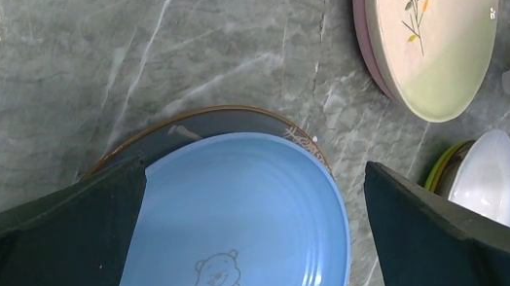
Which way is the white plate @ (x=486, y=186), left or right of the gripper jaws?
right

Forward distance along the gripper's pointing direction, fingertips to the white plate @ (x=486, y=186)?
~14.1 cm

